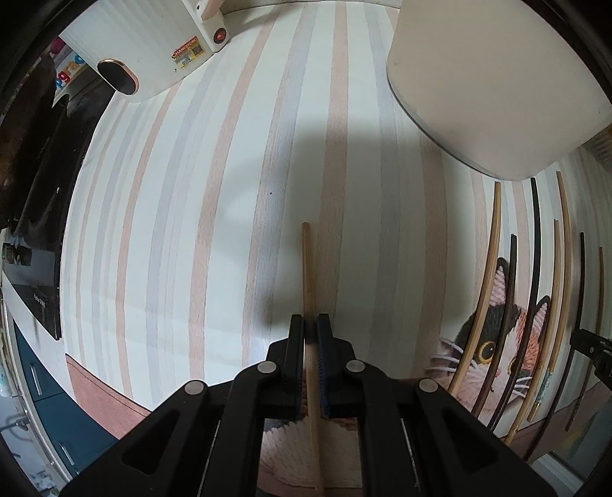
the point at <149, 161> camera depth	15 cm
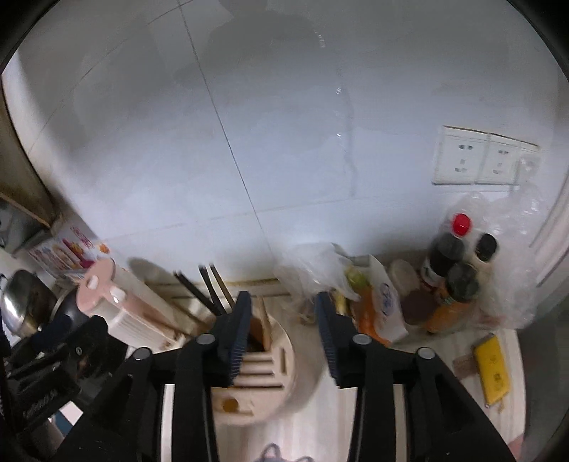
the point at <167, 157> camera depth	24 cm
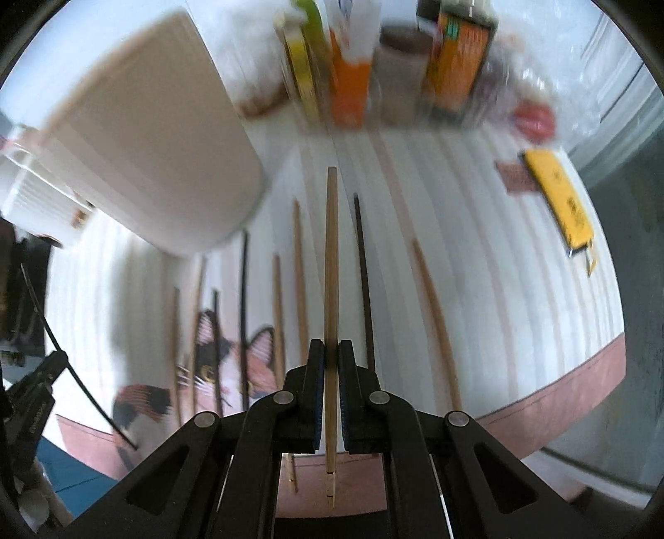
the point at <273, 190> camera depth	25 cm
